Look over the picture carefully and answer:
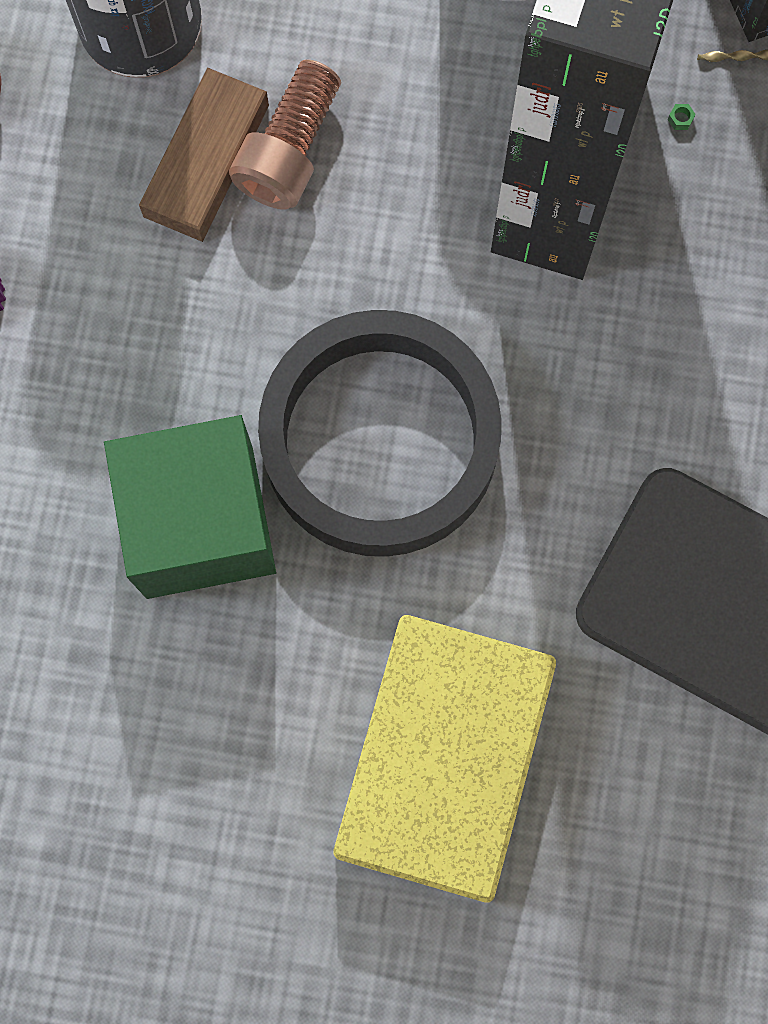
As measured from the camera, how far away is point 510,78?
0.712 m

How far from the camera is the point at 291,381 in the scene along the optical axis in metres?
0.660

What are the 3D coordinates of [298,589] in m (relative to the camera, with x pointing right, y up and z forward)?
(-0.034, -0.031, 0.667)

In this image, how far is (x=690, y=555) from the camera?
661 millimetres

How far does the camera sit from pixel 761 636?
654 millimetres

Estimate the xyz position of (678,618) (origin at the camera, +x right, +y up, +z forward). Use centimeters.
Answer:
(11.5, -4.2, 65.6)

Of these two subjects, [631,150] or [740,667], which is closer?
[740,667]

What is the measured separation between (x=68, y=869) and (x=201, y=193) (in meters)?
0.276

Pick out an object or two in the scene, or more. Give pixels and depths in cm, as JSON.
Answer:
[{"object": "box", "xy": [572, 125], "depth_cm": 56.1}, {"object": "sponge", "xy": [445, 758], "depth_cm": 62.7}]

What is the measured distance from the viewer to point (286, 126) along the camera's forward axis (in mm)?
682

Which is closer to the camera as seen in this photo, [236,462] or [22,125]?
[236,462]

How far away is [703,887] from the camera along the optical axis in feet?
2.108

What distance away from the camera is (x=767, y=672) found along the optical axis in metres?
0.651

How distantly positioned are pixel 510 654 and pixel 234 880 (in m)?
0.138

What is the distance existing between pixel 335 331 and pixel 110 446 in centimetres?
10.3

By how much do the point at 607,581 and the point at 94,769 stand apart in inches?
8.43

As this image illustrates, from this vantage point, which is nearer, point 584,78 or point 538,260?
point 584,78

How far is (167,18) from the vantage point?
672 millimetres
